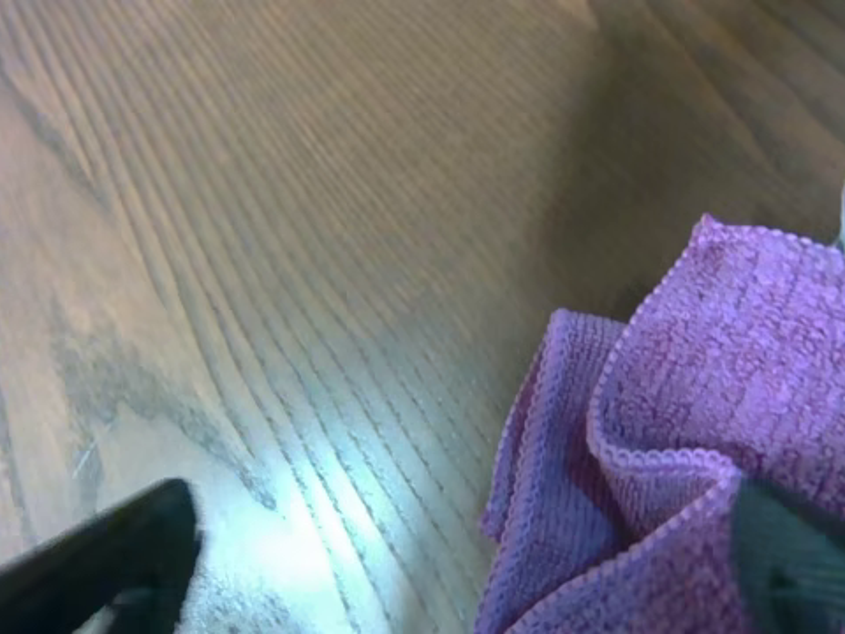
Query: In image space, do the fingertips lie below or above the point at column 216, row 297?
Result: below
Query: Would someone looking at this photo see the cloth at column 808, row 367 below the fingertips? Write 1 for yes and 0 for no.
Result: 0
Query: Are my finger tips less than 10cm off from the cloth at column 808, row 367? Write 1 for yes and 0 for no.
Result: 1
